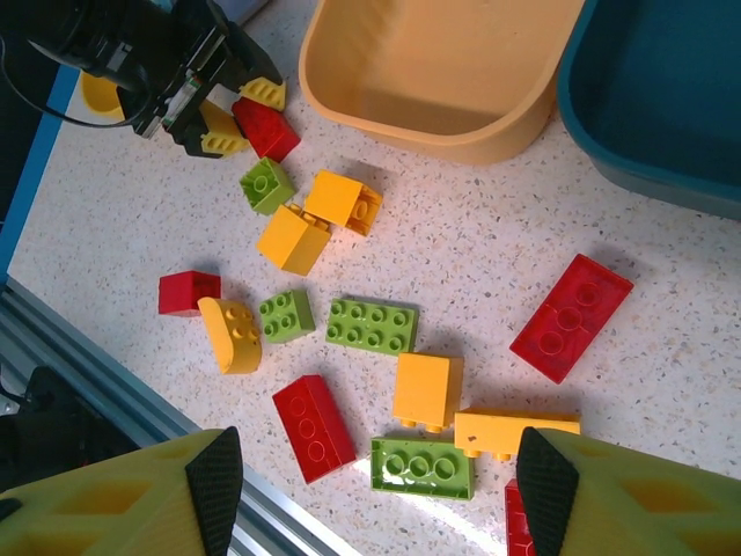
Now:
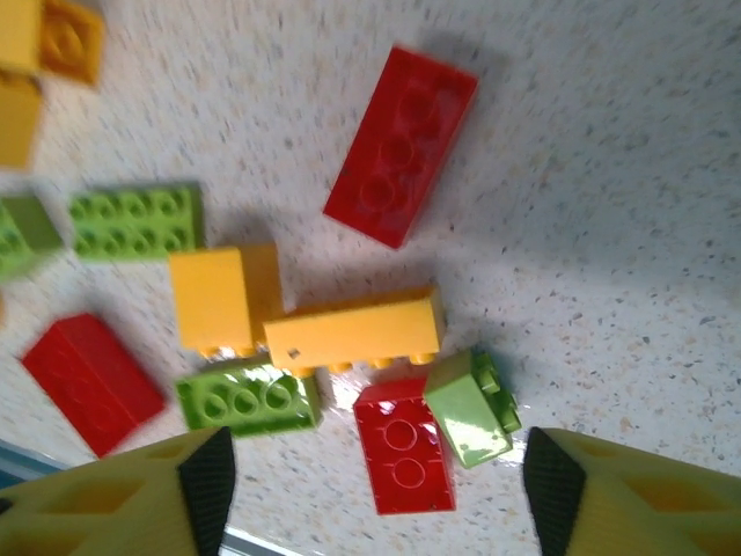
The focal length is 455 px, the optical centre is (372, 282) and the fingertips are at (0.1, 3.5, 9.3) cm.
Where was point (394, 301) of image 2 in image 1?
[551, 420]
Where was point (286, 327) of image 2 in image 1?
[470, 418]
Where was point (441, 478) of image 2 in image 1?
out of view
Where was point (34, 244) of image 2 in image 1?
[302, 323]
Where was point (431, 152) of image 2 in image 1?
[593, 323]
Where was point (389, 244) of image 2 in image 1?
[552, 379]
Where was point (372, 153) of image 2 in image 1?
[551, 316]
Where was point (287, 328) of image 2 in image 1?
[471, 419]
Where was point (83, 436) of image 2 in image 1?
[300, 462]
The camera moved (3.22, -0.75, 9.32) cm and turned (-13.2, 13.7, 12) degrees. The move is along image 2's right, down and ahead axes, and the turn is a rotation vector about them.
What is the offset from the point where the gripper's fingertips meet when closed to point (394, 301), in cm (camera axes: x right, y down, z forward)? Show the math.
Match in image 1: (551, 420)
Lens distortion: small
Corrected for the turn = (551, 420) rotated by (13.2, -13.7, -12) degrees = (442, 281)
Parallax in x = 442 - 394 = 48 px
Pixels from centre = 442 - 372 = 70 px
Depth = (focal length * move right - pixels from centre * move ahead) / parallax = (455 * 3.22 - 70 * 9.32) / 48 = (1465.1 - 652.4) / 48 = 812.7 / 48 = 16.9 cm
Right of the camera = (x - centre x) * depth / focal length = (394 - 372) * 16.9 / 455 = 0.8 cm
Down from the camera = (y - centre y) * depth / focal length = (301 - 282) * 16.9 / 455 = 0.7 cm
From the fingertips = (right, down, depth) - fingertips = (0.8, 0.7, 16.9) - (0.1, 3.5, 9.3) = (0.7, -2.8, 7.6) cm
Is that point where the fingertips would close? no
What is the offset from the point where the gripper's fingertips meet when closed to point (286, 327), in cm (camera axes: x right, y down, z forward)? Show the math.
Match in image 1: (470, 418)
Lens distortion: small
Corrected for the turn = (470, 418) rotated by (13.2, -13.7, -12) degrees = (372, 297)
Parallax in x = 372 - 286 = 86 px
Pixels from centre = 372 - 372 = 0 px
Depth = (focal length * move right - pixels from centre * move ahead) / parallax = (455 * 3.22 - 0 * 9.32) / 86 = (1465.1 - 0) / 86 = 1465.1 / 86 = 17.0 cm
Right of the camera = (x - centre x) * depth / focal length = (286 - 372) * 17.0 / 455 = -3.2 cm
Down from the camera = (y - centre y) * depth / focal length = (327 - 282) * 17.0 / 455 = 1.7 cm
From the fingertips = (right, down, depth) - fingertips = (-3.2, 1.7, 17.0) - (0.1, 3.5, 9.3) = (-3.3, -1.8, 7.7) cm
Is that point where the fingertips would close? no
